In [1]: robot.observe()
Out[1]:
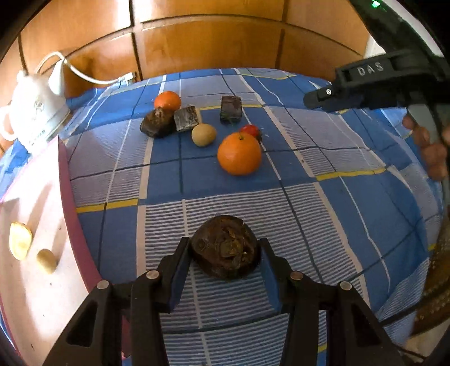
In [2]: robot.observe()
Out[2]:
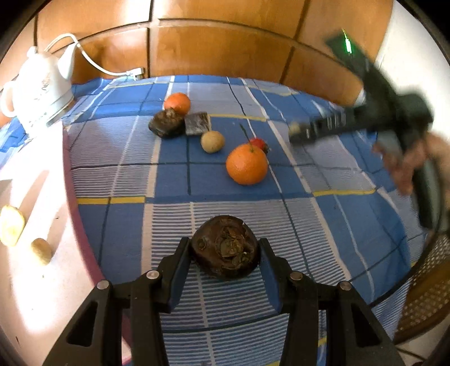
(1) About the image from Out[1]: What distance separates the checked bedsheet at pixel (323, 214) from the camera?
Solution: It's about 144 millimetres away.
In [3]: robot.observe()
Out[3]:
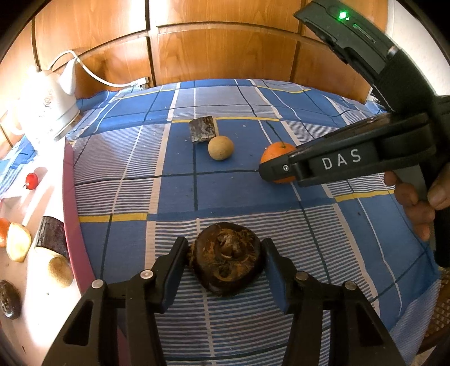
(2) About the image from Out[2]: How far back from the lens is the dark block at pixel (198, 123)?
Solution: Its depth is about 187 millimetres.
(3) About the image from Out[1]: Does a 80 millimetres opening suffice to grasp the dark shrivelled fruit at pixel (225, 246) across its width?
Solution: yes
